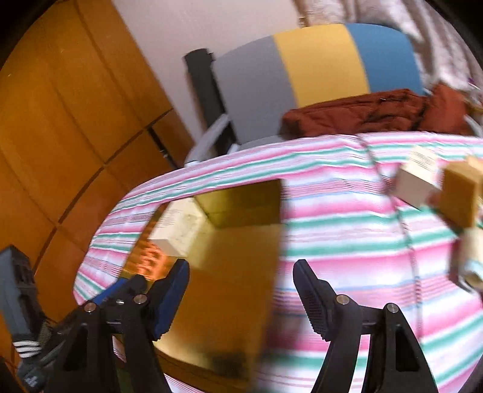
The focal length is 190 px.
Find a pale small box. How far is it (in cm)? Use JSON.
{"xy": [175, 232], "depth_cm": 27.4}
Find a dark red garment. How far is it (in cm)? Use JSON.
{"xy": [339, 120], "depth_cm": 62.3}
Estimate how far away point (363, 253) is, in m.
0.18
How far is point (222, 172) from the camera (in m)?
0.44
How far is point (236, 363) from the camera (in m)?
0.16
